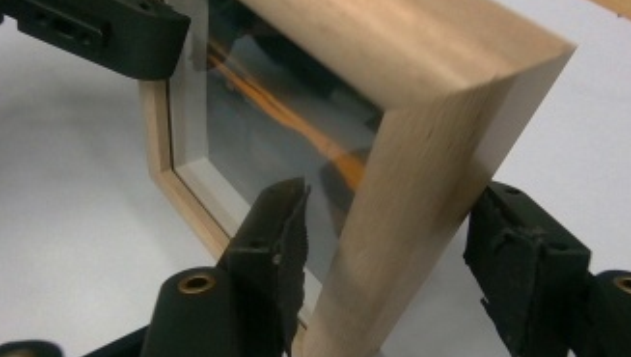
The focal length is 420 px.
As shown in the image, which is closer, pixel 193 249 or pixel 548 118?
pixel 193 249

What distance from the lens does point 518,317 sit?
0.236ft

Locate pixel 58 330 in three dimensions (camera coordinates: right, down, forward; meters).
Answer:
(-0.097, 0.058, 0.164)

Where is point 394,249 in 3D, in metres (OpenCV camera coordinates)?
(0.014, 0.013, 0.073)

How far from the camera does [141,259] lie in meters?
0.180

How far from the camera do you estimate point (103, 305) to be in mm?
169

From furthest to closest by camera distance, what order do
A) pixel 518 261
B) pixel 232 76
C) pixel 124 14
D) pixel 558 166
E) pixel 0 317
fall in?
pixel 558 166, pixel 0 317, pixel 232 76, pixel 124 14, pixel 518 261

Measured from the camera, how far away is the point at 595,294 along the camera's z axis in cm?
6.1

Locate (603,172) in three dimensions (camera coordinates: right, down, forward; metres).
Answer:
(0.136, -0.003, 0.188)

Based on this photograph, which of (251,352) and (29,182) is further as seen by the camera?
(29,182)

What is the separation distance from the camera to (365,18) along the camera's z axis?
0.201 feet

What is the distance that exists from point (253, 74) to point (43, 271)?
0.455 feet

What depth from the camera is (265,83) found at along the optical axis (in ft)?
0.332

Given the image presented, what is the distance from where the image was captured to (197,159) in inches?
6.84

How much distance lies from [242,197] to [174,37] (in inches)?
2.71

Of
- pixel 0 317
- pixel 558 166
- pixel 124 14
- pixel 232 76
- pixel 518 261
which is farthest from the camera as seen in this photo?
pixel 558 166

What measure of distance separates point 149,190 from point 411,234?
0.522 feet

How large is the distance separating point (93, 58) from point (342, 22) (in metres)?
0.081

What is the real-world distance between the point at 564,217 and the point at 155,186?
186mm

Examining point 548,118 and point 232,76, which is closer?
point 232,76

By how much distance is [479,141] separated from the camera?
0.061m

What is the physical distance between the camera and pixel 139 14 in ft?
0.319

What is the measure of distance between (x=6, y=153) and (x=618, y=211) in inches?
11.47
